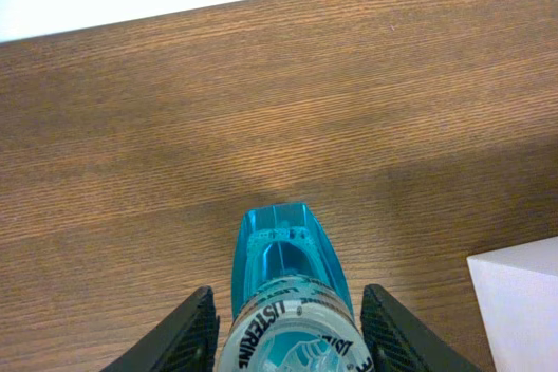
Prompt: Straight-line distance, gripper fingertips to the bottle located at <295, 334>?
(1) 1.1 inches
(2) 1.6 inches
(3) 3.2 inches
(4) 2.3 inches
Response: (1)

